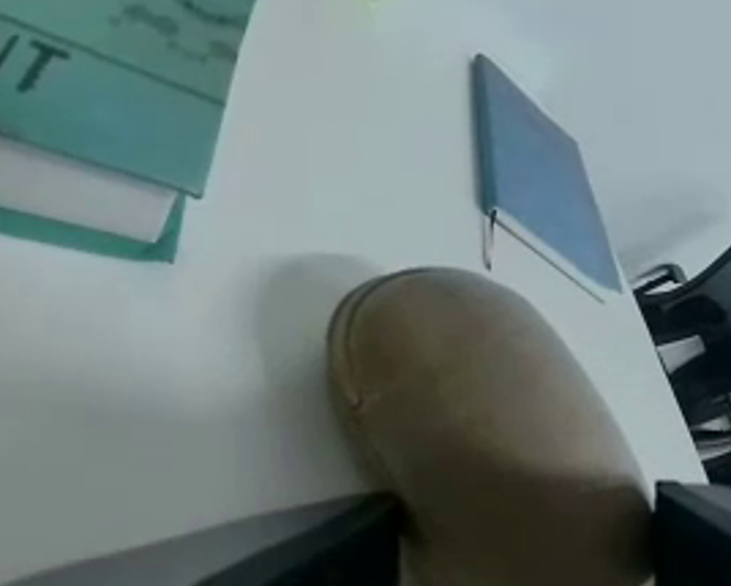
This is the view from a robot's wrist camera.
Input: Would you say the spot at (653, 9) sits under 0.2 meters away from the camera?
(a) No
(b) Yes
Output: (a) No
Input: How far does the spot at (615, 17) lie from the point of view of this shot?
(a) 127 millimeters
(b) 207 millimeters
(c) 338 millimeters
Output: (c) 338 millimeters
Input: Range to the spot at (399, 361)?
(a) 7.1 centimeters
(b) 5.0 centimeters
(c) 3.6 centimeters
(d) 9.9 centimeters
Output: (d) 9.9 centimeters
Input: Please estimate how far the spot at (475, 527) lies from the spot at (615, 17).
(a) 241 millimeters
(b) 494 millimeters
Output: (b) 494 millimeters
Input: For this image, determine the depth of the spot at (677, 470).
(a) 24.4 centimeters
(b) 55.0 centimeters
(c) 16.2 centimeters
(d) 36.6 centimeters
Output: (a) 24.4 centimeters
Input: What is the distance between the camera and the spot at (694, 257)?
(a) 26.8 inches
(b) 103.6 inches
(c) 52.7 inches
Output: (c) 52.7 inches
